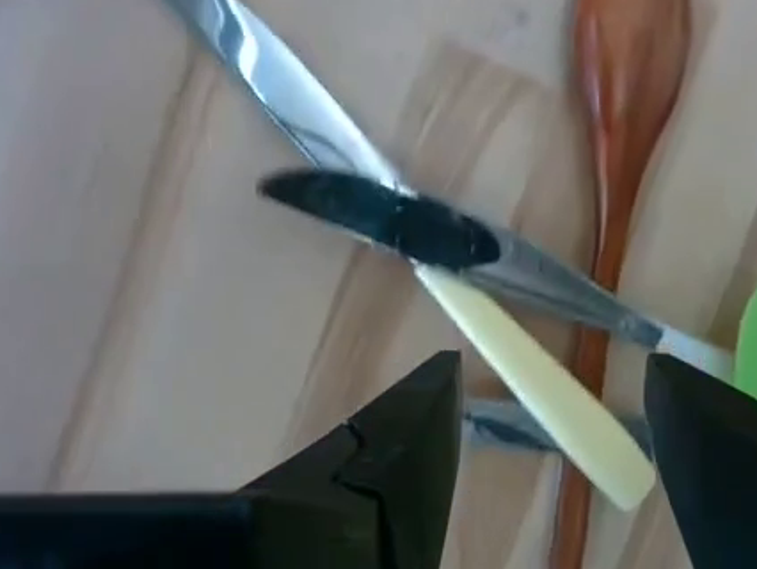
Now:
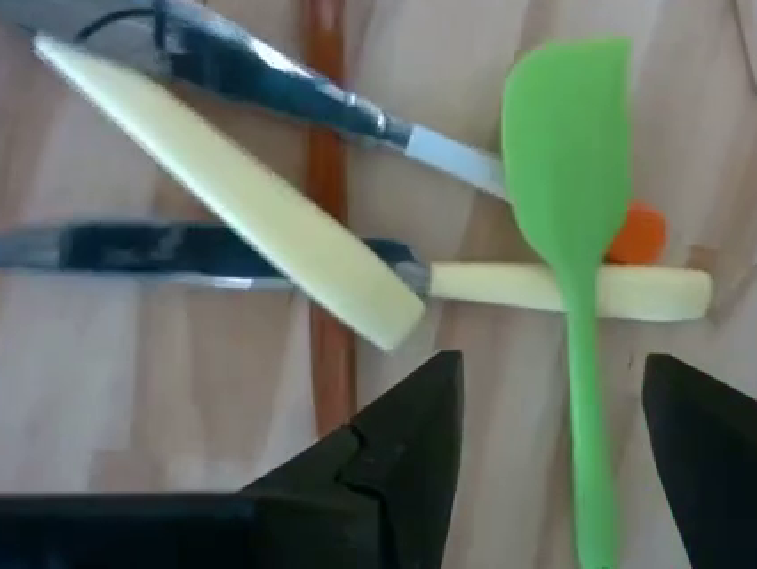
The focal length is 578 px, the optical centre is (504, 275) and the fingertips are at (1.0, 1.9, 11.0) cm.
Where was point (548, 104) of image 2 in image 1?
out of view
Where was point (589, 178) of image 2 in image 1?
out of view
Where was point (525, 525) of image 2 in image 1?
out of view
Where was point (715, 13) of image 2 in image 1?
out of view
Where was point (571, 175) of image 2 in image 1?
out of view
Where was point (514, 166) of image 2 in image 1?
[744, 363]
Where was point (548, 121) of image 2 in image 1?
out of view
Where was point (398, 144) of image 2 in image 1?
[652, 341]
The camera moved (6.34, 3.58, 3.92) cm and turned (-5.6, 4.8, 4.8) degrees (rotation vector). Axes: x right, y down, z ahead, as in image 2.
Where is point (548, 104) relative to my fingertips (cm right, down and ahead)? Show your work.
In image 1: out of view, so can't triangulate
Estimated depth ≈ 15.9 cm
Right of the camera = (x - centre x) * depth / focal length = (548 - 504) * 15.9 / 578 = 1.2 cm
Down from the camera = (y - centre y) * depth / focal length = (104 - 275) * 15.9 / 578 = -4.7 cm
From the fingertips = (right, down, depth) - fingertips = (1.2, -4.7, 15.9) - (1.0, 1.9, 11.0) = (0.2, -6.6, 4.9) cm
Would the fingertips close on that exact spot? no
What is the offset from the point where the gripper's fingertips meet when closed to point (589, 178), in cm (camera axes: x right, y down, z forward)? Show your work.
In image 1: out of view, so can't triangulate
Estimated depth ≈ 17.0 cm
Right of the camera = (x - centre x) * depth / focal length = (589 - 504) * 17.0 / 578 = 2.5 cm
Down from the camera = (y - centre y) * depth / focal length = (178 - 275) * 17.0 / 578 = -2.9 cm
From the fingertips = (right, down, depth) - fingertips = (2.5, -2.9, 17.0) - (1.0, 1.9, 11.0) = (1.5, -4.8, 6.0) cm
Would the fingertips close on that exact spot? no
